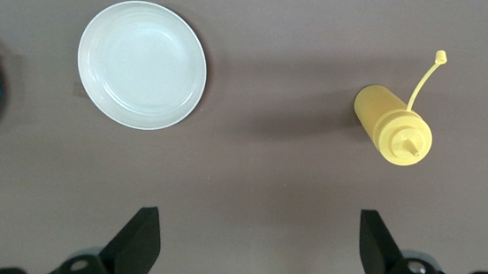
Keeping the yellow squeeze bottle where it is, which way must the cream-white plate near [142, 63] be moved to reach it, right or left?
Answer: Right
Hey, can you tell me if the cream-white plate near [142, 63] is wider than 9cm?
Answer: Yes
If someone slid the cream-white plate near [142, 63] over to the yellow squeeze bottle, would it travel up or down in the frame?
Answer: Down
